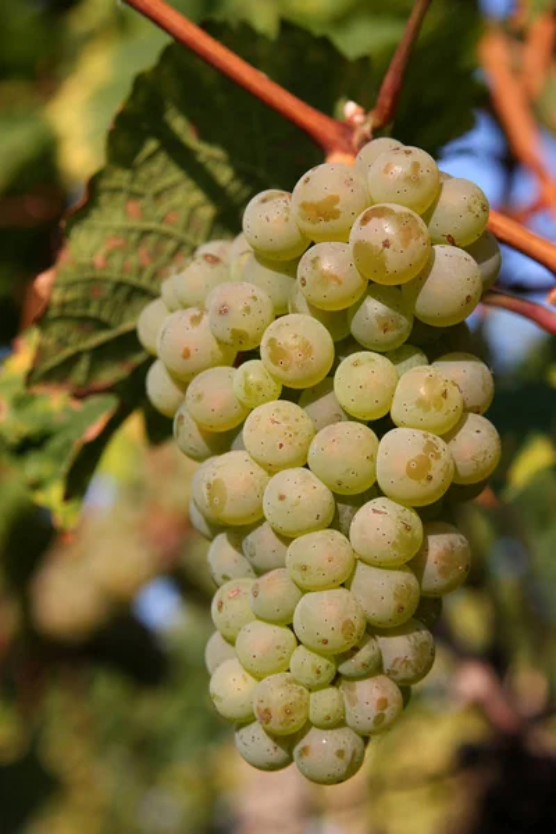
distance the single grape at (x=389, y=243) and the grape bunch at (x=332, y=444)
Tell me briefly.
Somewhere around 3.9 centimeters.

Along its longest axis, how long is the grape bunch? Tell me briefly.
It measures roughly 12.2 centimeters.

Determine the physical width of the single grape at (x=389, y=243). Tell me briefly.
1.5 centimeters wide.

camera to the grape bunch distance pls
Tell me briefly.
Around 26.0 centimeters.

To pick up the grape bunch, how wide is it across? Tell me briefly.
Roughly 6.7 centimeters.

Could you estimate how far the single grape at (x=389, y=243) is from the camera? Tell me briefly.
Roughly 25.3 centimeters.

